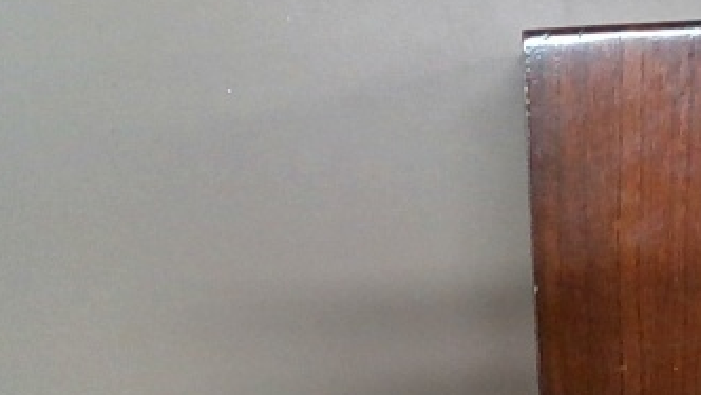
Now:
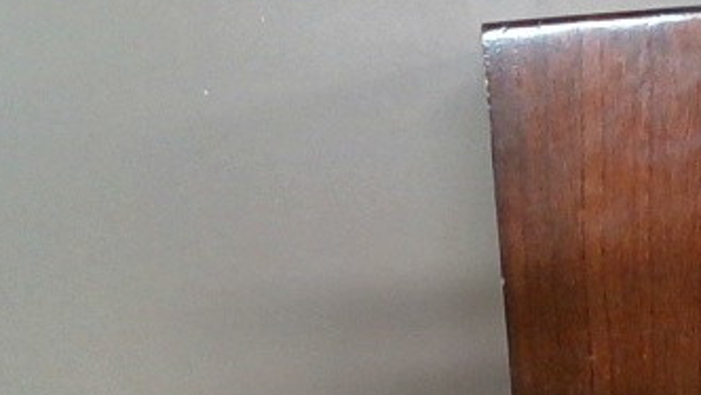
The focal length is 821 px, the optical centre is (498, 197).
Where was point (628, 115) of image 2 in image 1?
[667, 125]
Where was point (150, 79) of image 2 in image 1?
[174, 75]
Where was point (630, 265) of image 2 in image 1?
[664, 276]
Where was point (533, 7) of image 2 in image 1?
[560, 15]
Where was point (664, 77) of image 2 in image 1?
out of view
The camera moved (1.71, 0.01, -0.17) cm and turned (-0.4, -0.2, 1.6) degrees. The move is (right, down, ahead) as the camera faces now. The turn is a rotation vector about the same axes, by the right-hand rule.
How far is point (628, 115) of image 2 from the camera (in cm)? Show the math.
Match in image 1: (667, 125)
Lens distortion: small
Corrected for the turn = (667, 125) rotated by (0.4, 0.2, -1.6) degrees = (668, 114)
Shift in x = 668 - 628 = 40 px
Pixels from centre = 668 - 498 = 170 px
Depth = (focal length * move right - pixels from centre * move ahead) / shift = (821 * 1.71 - 170 * (-0.17)) / 40 = (1403.91 - (-28.9)) / 40 = 1432.81 / 40 = 35.8 cm
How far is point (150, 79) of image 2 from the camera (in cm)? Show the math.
Match in image 1: (174, 75)
Lens distortion: small
Corrected for the turn = (174, 75) rotated by (0.4, 0.2, -1.6) degrees = (174, 78)
Shift in x = 174 - 150 = 24 px
Pixels from centre = 174 - 498 = -324 px
Depth = (focal length * move right - pixels from centre * move ahead) / shift = (821 * 1.71 - (-324) * (-0.17)) / 24 = (1403.91 - 55.08) / 24 = 1348.83 / 24 = 56.2 cm
